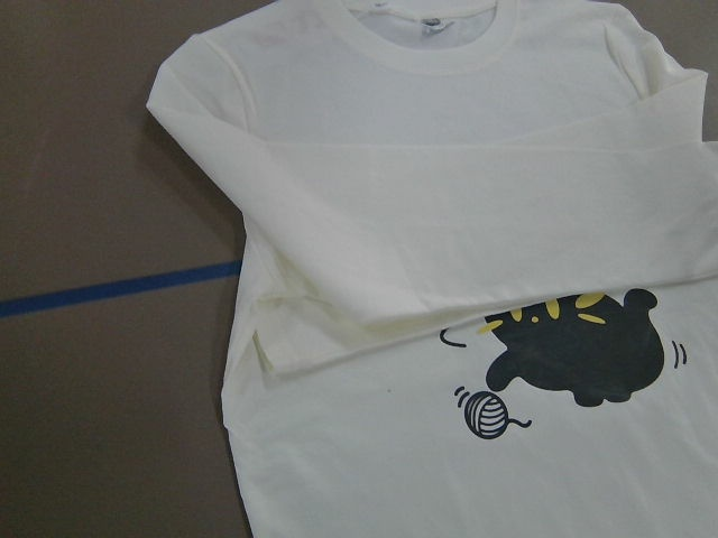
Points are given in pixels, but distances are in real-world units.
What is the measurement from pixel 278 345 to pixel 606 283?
0.256 m

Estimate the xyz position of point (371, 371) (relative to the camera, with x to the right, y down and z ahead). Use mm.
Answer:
(8, 64, 337)

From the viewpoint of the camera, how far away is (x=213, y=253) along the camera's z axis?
1.121ft

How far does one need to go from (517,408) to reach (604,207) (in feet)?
0.626

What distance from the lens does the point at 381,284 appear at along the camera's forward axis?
1.169 feet

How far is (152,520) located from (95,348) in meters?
0.102

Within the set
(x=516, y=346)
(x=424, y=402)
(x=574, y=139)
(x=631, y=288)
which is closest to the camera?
(x=424, y=402)

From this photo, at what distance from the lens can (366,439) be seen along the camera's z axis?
1.054 ft

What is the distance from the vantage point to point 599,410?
365 millimetres

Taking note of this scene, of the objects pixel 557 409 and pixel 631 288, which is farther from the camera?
pixel 631 288

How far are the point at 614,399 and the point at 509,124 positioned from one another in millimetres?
233

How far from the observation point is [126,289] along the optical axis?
0.320m

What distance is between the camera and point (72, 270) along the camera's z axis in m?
0.317

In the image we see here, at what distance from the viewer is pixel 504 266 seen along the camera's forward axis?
38.8 cm

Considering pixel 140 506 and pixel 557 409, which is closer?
pixel 140 506

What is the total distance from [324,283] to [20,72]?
0.254m

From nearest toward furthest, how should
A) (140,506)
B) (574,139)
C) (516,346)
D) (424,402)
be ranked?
(140,506) < (424,402) < (516,346) < (574,139)

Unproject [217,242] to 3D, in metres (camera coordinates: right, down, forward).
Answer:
(-0.094, -0.019, 0.345)

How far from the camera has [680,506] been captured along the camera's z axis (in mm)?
355

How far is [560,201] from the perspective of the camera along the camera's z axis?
1.387 ft

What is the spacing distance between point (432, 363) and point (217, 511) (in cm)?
15.8

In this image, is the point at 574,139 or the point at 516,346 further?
the point at 574,139

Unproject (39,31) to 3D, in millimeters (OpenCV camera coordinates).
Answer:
(-228, -171, 369)
